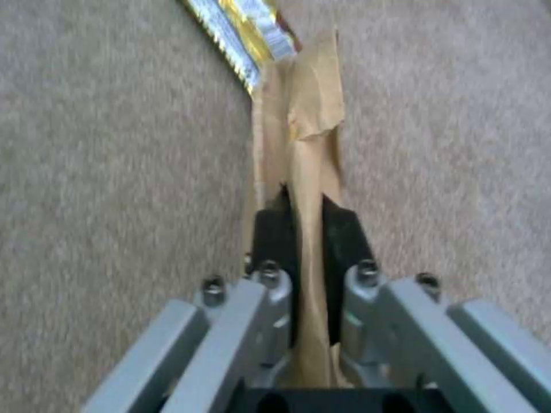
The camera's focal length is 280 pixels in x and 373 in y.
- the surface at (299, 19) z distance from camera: 240 millimetres
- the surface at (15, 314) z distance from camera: 116 millimetres
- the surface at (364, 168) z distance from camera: 201 millimetres
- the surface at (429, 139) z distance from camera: 232 millimetres
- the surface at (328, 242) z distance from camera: 101 millimetres
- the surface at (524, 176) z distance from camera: 250 millimetres
